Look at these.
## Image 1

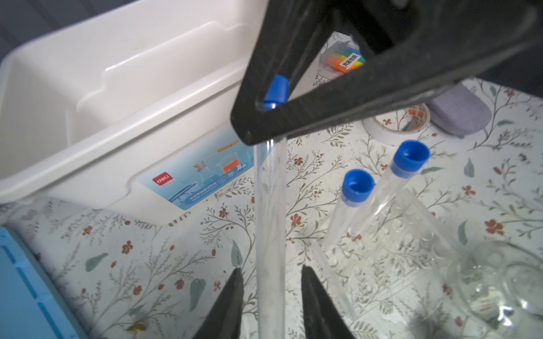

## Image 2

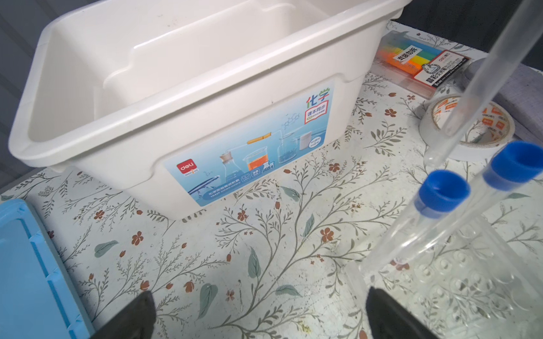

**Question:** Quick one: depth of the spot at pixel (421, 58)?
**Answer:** About 37.4 centimeters from the camera.

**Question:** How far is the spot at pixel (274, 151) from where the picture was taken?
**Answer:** Approximately 25.6 centimeters.

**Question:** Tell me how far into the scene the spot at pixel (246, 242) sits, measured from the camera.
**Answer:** Approximately 25.8 centimeters.

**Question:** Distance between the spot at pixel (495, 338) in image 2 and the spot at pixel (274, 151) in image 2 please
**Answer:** Looks like 25.4 centimeters.

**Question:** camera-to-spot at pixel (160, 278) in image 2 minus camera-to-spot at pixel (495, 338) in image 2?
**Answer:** 5.5 centimeters more distance.

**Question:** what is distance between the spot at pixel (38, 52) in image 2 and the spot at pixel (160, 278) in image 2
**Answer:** The distance is about 25.0 centimeters.

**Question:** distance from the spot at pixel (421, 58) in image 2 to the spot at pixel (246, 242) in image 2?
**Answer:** ~39.0 centimeters

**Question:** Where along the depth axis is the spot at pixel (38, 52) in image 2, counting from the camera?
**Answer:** 20.5 centimeters from the camera.

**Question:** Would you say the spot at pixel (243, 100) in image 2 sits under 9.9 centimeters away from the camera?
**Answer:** no

